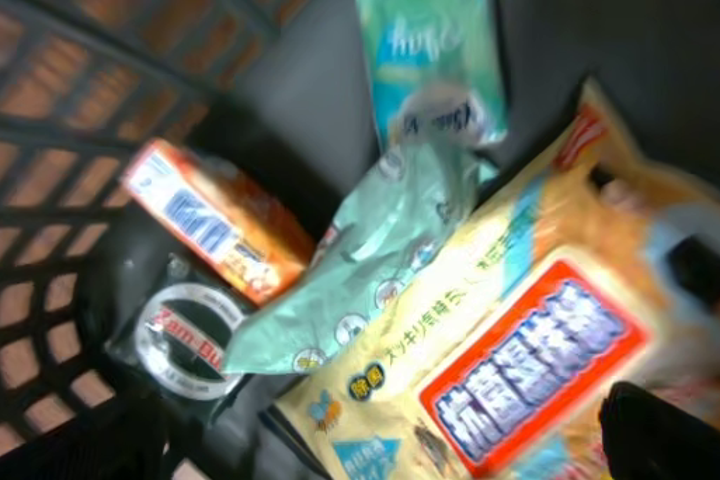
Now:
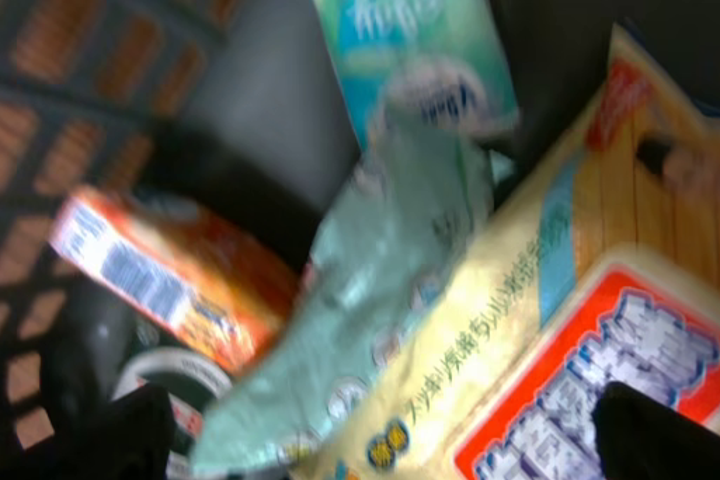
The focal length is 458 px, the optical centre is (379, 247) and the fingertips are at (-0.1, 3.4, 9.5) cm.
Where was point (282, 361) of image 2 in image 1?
[304, 294]
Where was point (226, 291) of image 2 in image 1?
[264, 237]
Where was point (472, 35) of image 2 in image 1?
[480, 68]
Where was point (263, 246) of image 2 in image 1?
[285, 209]
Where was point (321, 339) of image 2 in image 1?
[336, 283]
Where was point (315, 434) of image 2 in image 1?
[322, 354]
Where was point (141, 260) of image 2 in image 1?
[198, 203]
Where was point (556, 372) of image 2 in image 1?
[507, 337]
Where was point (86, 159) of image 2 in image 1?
[161, 117]
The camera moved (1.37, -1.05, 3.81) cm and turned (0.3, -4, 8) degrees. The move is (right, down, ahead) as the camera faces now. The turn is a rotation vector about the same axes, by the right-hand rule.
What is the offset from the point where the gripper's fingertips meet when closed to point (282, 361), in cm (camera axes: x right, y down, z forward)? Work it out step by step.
Same point in image 1: (304, 294)
Lens distortion: small
Corrected for the turn = (304, 294) rotated by (-0.3, 4, -8) degrees = (344, 304)
Shift in x = 344 - 282 = 62 px
Pixels from centre = 344 - 379 = -35 px
Depth = (focal length * move right - pixels from centre * move ahead) / shift = (458 * 1.37 - (-35) * 3.81) / 62 = (627.46 - (-133.35)) / 62 = 760.81 / 62 = 12.3 cm
Right of the camera = (x - centre x) * depth / focal length = (282 - 379) * 12.3 / 458 = -2.6 cm
Down from the camera = (y - centre y) * depth / focal length = (361 - 247) * 12.3 / 458 = 3.1 cm
Offset = (right, down, depth) - fingertips = (-2.6, 3.1, 12.3) - (-0.1, 3.4, 9.5) = (-2.5, -0.3, 2.8) cm
Between the fingers? no
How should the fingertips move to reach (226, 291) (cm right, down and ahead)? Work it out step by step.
Same point in image 1: (264, 237)
Lens distortion: small
Corrected for the turn = (264, 237) rotated by (-0.3, 4, -8) degrees = (297, 253)
Shift in x = 297 - 226 = 71 px
Pixels from centre = 297 - 379 = -82 px
Depth = (focal length * move right - pixels from centre * move ahead) / shift = (458 * 1.37 - (-82) * 3.81) / 71 = (627.46 - (-312.42)) / 71 = 939.88 / 71 = 13.2 cm
Right of the camera = (x - centre x) * depth / focal length = (226 - 379) * 13.2 / 458 = -4.4 cm
Down from the camera = (y - centre y) * depth / focal length = (291 - 247) * 13.2 / 458 = 1.3 cm
Offset = (right, down, depth) - fingertips = (-4.4, 1.3, 13.2) - (-0.1, 3.4, 9.5) = (-4.3, -2.1, 3.7) cm
Between the fingers? no
